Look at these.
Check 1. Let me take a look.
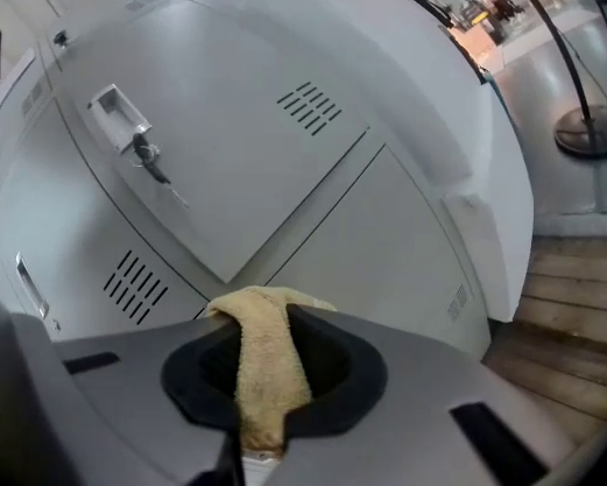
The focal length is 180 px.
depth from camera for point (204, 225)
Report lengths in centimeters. 13.7
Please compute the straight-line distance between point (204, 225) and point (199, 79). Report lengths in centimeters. 16.9
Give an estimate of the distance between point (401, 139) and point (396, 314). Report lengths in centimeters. 25.6
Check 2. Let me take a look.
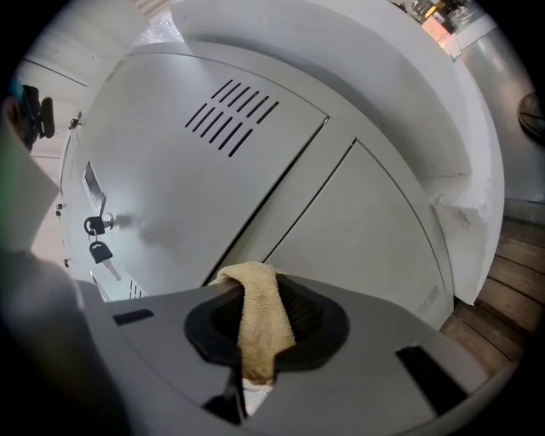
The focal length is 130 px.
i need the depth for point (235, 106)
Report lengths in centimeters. 8.7
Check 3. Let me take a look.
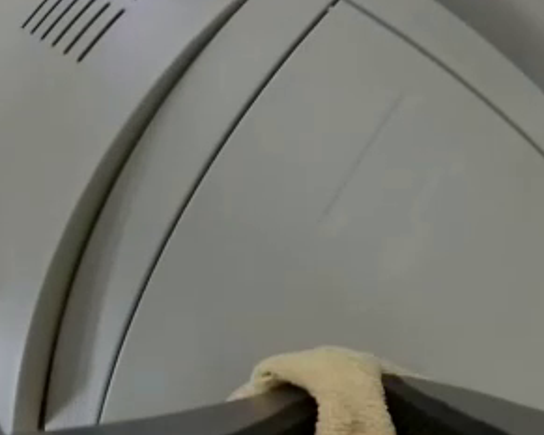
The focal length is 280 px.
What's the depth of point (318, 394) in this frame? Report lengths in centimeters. 8.5
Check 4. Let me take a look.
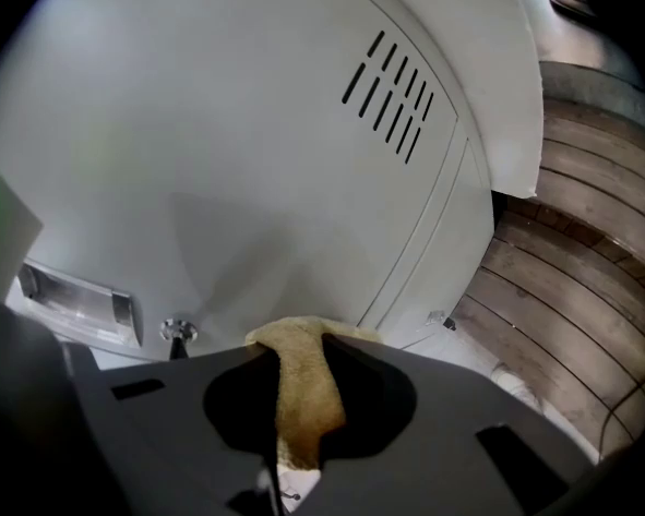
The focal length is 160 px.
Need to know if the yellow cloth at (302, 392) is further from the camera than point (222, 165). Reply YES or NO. YES
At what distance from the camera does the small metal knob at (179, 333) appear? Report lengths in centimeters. 6.7
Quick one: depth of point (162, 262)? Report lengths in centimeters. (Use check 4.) 5.3
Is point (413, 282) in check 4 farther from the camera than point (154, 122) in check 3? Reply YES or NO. YES
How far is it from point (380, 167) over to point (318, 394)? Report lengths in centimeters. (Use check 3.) 8.6
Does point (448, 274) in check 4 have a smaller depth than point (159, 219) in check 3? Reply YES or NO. NO
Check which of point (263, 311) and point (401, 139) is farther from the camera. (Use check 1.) point (401, 139)
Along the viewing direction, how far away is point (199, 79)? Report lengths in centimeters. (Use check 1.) 12.6
